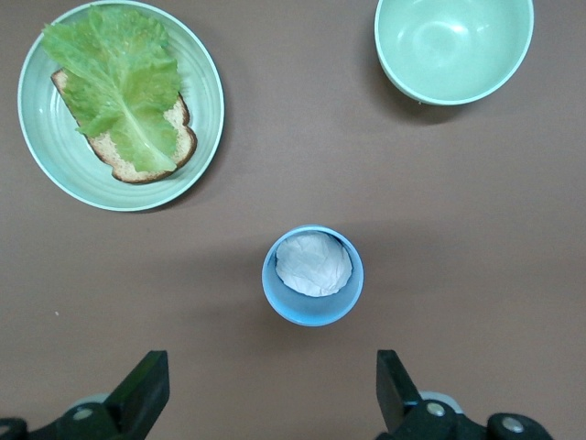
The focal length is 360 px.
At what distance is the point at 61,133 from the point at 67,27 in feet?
0.32

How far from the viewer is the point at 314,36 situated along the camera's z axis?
358 millimetres

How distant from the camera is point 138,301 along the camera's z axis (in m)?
0.38

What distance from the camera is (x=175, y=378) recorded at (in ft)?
1.28

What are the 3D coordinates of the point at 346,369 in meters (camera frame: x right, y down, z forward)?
(0.055, 0.160, 0.388)

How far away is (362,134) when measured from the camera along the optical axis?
36.6 cm

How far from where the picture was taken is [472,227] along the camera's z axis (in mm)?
373

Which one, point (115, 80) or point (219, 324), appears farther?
point (219, 324)

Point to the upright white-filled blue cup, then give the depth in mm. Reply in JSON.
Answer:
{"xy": [312, 275], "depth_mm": 333}

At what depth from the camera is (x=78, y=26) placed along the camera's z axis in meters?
0.33

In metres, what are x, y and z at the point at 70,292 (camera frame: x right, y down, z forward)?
(-0.246, 0.075, 0.384)

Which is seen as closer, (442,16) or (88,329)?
(442,16)

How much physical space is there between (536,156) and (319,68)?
24.2 cm

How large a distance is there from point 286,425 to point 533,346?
28.5 centimetres

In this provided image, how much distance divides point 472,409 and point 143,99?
1.555 feet

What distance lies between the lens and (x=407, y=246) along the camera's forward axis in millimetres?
375

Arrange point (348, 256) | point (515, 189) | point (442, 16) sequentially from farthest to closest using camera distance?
point (515, 189) → point (442, 16) → point (348, 256)

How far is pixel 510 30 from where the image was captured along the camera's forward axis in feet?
1.04
